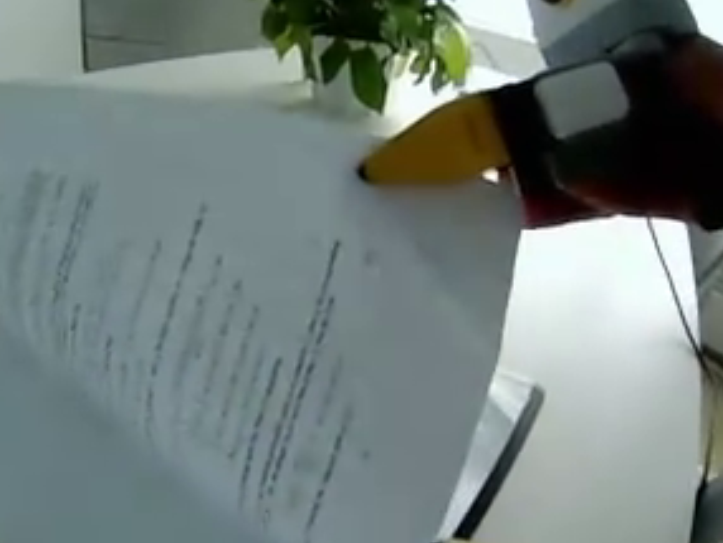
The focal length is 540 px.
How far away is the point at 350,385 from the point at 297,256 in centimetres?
4.8

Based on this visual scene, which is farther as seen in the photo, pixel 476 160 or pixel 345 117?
pixel 345 117

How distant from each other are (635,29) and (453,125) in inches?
3.96

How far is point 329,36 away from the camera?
0.772 m

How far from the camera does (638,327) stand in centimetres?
44.2

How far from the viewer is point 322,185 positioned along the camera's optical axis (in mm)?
184

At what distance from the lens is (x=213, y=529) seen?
0.203 meters

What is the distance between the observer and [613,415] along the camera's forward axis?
332mm

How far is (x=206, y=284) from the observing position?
0.623 ft

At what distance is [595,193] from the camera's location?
0.640 feet

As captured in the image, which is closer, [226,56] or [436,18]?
[436,18]

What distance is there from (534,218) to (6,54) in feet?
9.509

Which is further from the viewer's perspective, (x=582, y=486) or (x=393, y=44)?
(x=393, y=44)

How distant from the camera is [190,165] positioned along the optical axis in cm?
19.3

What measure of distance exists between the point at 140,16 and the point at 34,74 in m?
0.843

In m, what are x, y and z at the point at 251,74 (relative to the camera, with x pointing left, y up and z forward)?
(0.221, 0.433, 1.092)

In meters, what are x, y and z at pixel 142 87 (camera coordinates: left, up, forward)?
(0.396, 0.360, 0.909)

